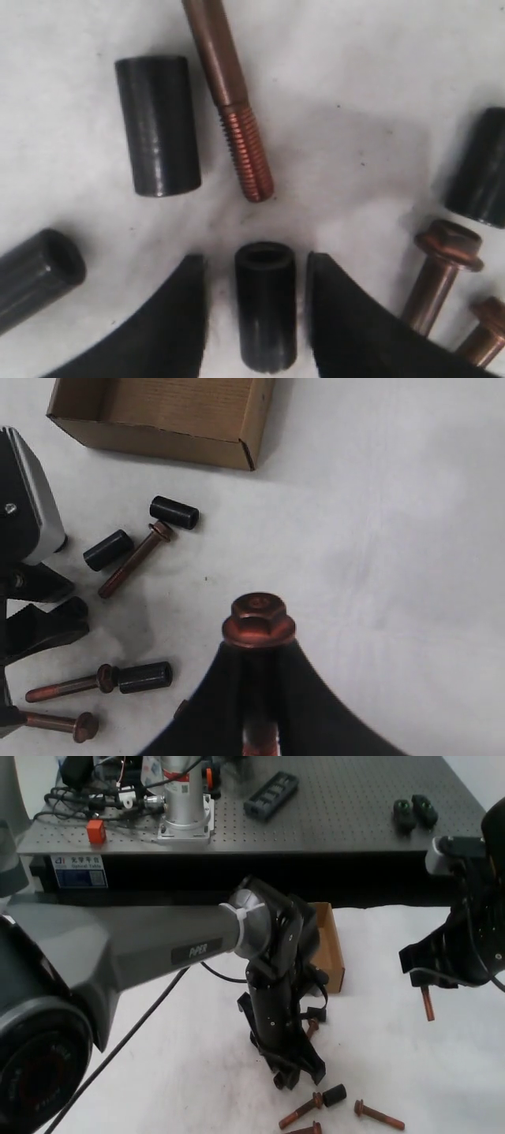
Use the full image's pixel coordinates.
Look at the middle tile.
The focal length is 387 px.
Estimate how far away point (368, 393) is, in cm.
29.9
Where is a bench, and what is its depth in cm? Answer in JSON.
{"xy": [394, 536], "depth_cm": 28.0}
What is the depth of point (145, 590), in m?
0.293
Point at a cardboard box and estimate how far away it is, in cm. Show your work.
Location: (151, 442)
Edge pixels: (51, 394), (265, 425)
Apparent size = sqrt((265 - 51)^2 + (425 - 394)^2) = 216 px
Physical size: about 15.2 cm
Distance = focal length * physical size / apparent size = 387 * 15.2 / 216 = 27.2 cm
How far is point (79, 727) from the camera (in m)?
0.266
